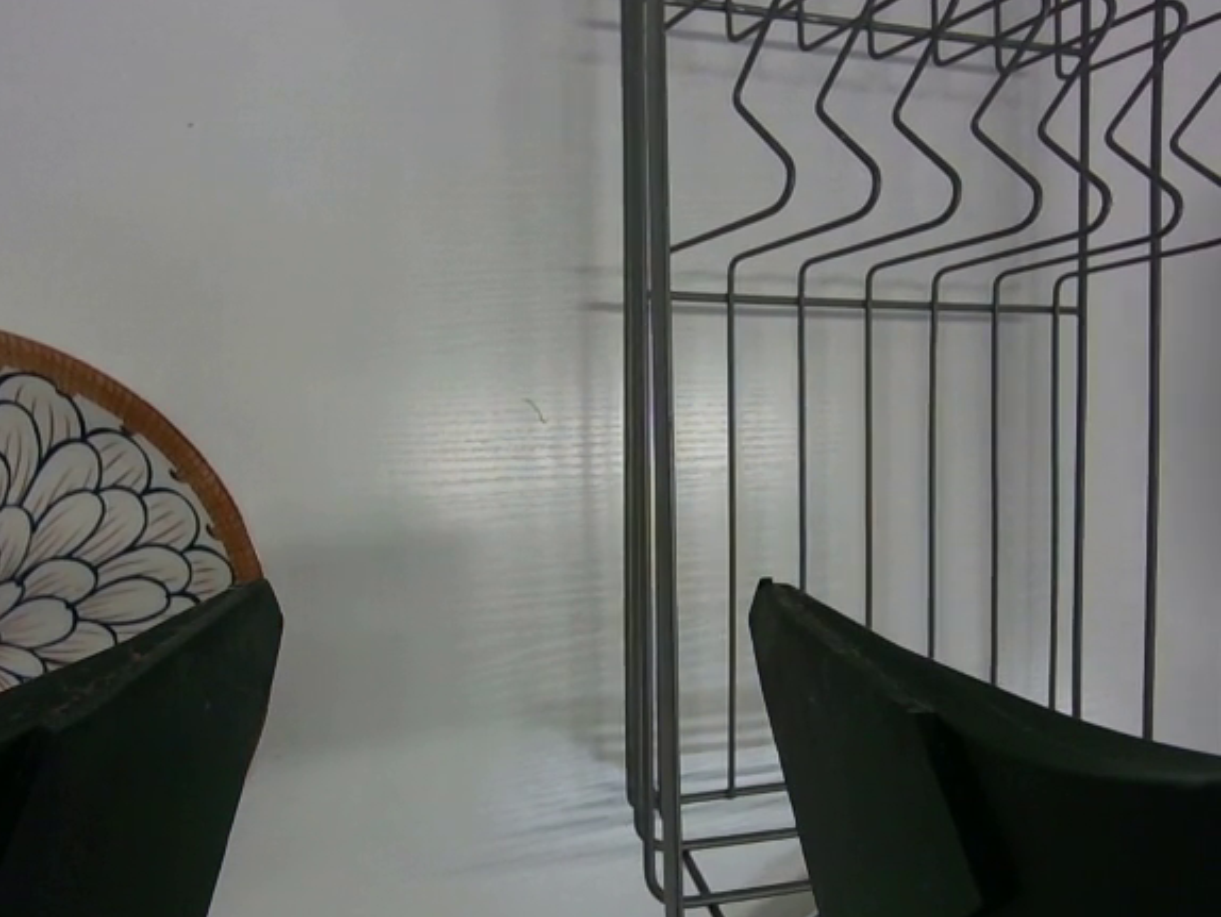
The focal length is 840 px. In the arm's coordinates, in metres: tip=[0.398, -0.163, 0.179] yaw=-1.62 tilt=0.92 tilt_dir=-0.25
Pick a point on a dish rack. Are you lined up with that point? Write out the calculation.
Dish rack: pixel (920, 207)
Where the gripper would land if lowered vertically: (415, 557)
Offset right in the image ≈ 0.213 m
Offset up in the image ≈ 0.145 m
Image right, in the arm's axes = (cos(yaw), sin(yaw)) = (cos(-1.62), sin(-1.62)) = (-0.049, -0.999)
Image up, in the arm's axes = (-sin(yaw), cos(yaw)) = (0.999, -0.049)
Move = offset right * image right + offset up * image up = 0.213 * (-0.049, -0.999) + 0.145 * (0.999, -0.049) = (0.134, -0.220) m
New position = tip + move = (0.398, -0.163) + (0.134, -0.220) = (0.532, -0.383) m
Distance to move = sqrt(0.134^2 + (-0.220)^2) = 0.258 m
Lined up (within 0.02 m)? 0.258 >= 0.02, so no
